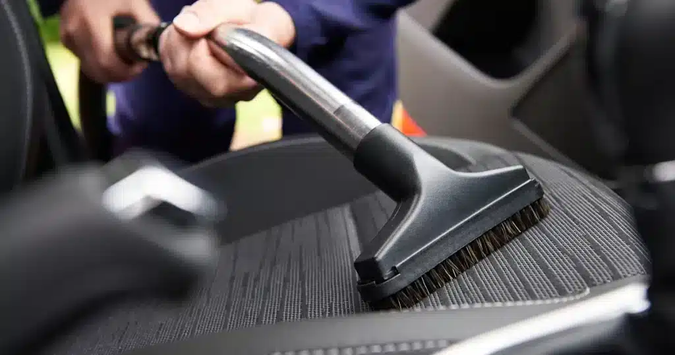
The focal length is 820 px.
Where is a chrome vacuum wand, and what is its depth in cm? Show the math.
Pixel: (395, 173)
Opposite edges: (159, 28), (486, 254)
Span in the image = √((486 − 159)² + (254 − 28)²) = 397 px
True span ≈ 29.0 cm
Distance = focal length × true span / span in the image = 820 × 29.0 / 397 = 59.9 cm
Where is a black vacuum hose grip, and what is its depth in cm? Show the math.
Pixel: (136, 39)
Opposite edges: (113, 29), (158, 49)
Span in the image = √((158 − 113)² + (49 − 29)²) = 49 px
True span ≈ 5.6 cm
Distance = focal length × true span / span in the image = 820 × 5.6 / 49 = 93.7 cm
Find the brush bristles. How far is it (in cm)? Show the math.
Pixel: (467, 257)
Opposite edges: (374, 307), (547, 203)
Span in the image = √((547 − 374)² + (307 − 203)²) = 202 px
True span ≈ 14.1 cm
Distance = focal length × true span / span in the image = 820 × 14.1 / 202 = 57.2 cm
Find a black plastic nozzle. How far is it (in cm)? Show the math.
Pixel: (429, 210)
Opposite edges: (355, 262), (521, 166)
Span in the image = √((521 − 355)² + (262 − 166)²) = 192 px
True span ≈ 13.7 cm
Distance = focal length × true span / span in the image = 820 × 13.7 / 192 = 58.5 cm
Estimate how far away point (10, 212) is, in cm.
37.1
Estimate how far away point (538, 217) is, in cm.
60.2
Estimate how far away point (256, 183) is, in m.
0.83
